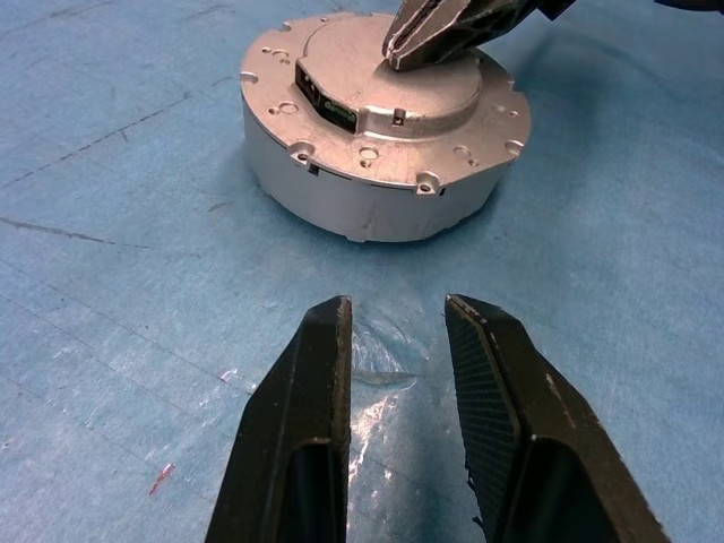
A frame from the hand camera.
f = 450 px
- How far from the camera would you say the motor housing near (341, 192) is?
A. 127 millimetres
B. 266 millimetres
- A.
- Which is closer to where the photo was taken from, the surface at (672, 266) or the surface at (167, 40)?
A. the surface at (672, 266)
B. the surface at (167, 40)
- A.
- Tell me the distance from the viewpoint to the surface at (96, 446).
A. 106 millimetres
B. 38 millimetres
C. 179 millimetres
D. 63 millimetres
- A.
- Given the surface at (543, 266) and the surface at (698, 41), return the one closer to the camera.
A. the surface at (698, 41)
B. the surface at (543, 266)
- B.
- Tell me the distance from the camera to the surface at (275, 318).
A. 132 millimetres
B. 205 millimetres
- A.
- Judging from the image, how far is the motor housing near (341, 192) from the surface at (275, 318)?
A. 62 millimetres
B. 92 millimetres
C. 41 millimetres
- C.
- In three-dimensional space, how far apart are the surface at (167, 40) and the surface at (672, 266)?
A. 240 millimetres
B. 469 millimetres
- A.
